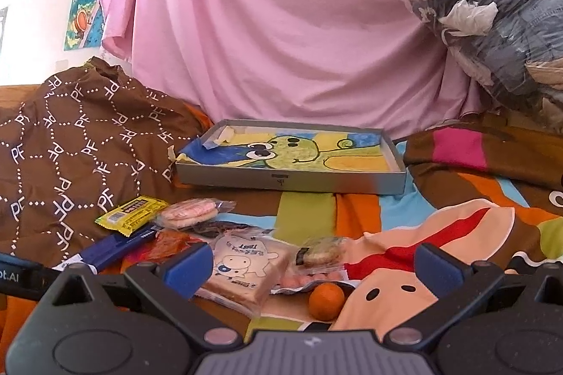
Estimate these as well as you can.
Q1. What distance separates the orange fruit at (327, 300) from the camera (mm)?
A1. approx. 262mm

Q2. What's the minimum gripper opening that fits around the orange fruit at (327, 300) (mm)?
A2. approx. 32mm

